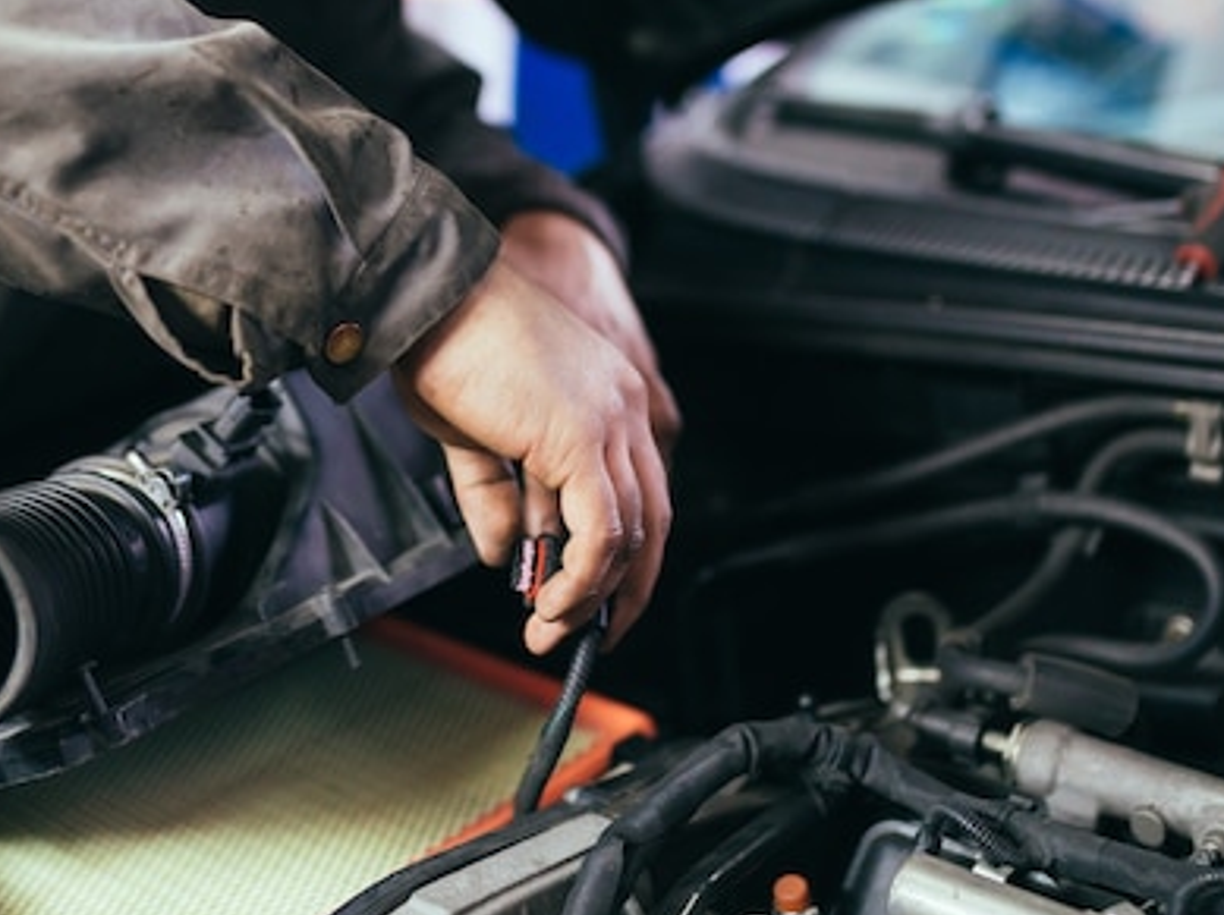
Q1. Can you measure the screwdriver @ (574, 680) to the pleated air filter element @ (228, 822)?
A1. approximately 15.0 centimeters

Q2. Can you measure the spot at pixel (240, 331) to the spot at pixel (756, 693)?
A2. approximately 45.9 centimeters

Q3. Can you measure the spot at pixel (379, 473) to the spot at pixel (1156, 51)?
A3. approximately 54.8 centimeters

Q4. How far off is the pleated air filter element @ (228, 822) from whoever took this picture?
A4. approximately 99.9 centimeters

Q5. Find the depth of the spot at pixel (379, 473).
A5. approximately 103.2 centimeters

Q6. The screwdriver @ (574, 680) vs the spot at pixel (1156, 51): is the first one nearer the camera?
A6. yes

